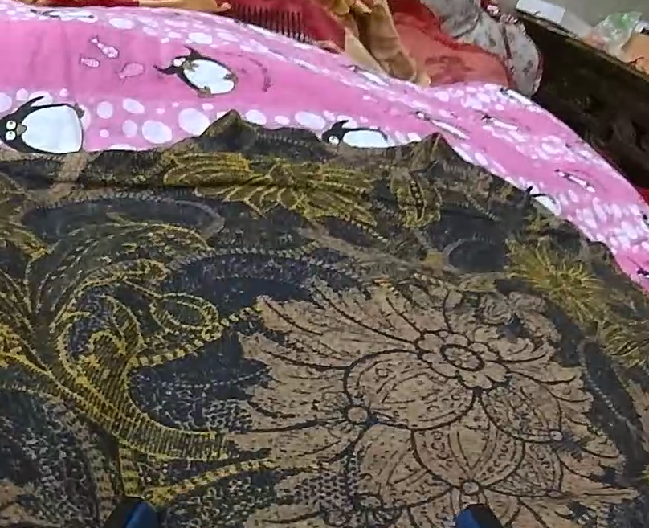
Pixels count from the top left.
- distance from camera to the surface at x=595, y=12: 1454 mm
- distance camera to the surface at x=62, y=521: 83 mm
- depth to the surface at x=483, y=412: 150 mm
- nearer the camera, the surface at x=305, y=201 or the surface at x=202, y=86: the surface at x=305, y=201
- measured depth of the surface at x=402, y=502: 114 mm
- sensor-to-surface at x=359, y=517 distance: 107 mm
- the surface at x=62, y=521 distance from the surface at x=483, y=412: 128 mm
- Distance (the surface at x=359, y=517, the surface at x=402, y=502): 13 mm
